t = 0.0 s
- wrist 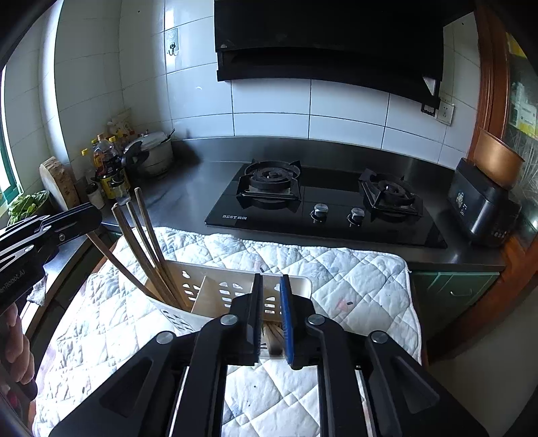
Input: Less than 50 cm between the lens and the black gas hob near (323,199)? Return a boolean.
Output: False
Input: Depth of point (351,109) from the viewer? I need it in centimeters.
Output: 68.9 cm.
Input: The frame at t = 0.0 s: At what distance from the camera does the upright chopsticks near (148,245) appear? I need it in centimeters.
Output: 22.8 cm.
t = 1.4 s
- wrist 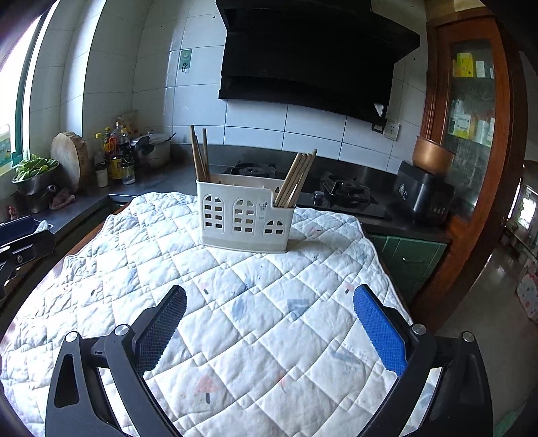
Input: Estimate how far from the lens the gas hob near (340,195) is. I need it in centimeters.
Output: 86.2 cm.
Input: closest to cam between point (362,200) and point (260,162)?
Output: Point (362,200).
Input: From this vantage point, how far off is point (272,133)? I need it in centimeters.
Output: 104.6 cm.
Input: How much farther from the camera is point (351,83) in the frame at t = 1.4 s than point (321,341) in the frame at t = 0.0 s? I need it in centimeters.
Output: 72.5 cm.
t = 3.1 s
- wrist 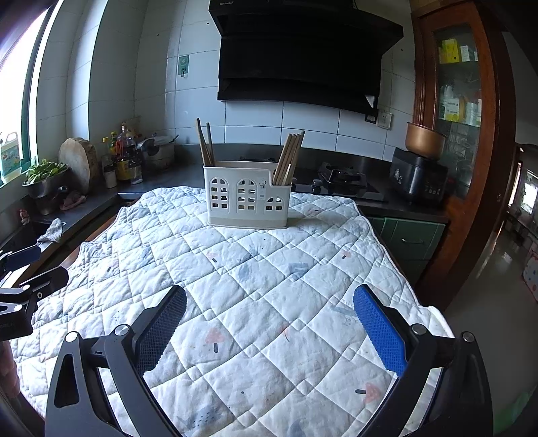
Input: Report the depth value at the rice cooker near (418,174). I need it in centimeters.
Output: 72.4 cm.
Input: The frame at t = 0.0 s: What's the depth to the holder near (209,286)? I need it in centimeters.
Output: 25.1 cm.
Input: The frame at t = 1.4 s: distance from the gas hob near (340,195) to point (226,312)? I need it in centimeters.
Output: 73.5 cm.
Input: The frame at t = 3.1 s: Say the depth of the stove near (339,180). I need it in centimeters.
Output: 91.0 cm.
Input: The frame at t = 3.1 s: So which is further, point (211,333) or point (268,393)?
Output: Point (211,333).
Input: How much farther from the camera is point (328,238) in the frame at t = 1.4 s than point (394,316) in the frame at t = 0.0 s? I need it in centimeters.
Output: 20.8 cm.
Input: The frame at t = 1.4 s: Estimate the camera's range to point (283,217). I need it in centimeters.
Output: 40.5 cm.
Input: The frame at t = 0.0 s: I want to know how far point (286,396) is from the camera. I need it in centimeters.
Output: 22.7 cm.
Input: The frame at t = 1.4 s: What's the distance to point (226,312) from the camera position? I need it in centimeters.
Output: 29.6 cm.
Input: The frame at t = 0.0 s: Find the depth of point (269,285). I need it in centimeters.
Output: 23.8 cm.
